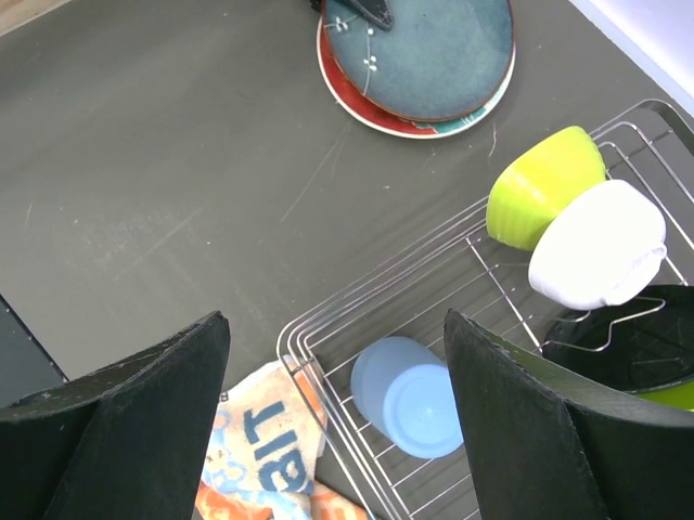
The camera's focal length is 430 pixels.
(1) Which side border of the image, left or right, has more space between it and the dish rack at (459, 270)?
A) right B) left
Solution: B
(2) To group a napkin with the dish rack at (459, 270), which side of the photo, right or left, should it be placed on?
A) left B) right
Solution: B
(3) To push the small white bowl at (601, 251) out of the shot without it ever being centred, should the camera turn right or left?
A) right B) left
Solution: B
